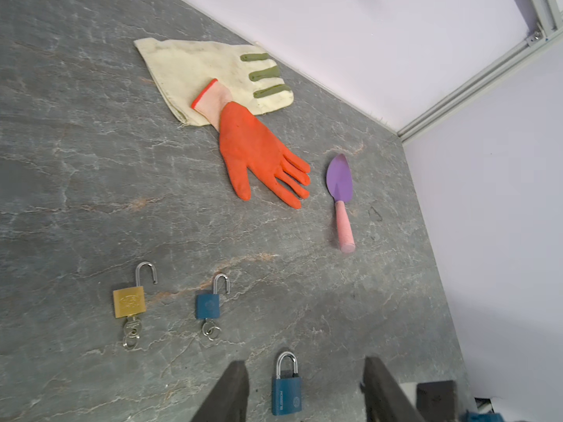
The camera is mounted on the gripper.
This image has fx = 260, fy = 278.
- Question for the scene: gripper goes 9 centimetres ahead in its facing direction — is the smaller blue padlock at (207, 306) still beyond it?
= yes
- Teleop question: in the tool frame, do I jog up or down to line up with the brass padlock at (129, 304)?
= down
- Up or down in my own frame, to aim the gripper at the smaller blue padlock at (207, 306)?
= down
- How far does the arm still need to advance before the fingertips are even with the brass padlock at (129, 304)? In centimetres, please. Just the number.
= 13.2
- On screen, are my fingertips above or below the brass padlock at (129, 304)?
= below
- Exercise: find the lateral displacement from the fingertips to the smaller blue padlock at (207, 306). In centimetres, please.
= left by 10.1
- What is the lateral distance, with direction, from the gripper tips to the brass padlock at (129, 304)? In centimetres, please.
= left by 16.1
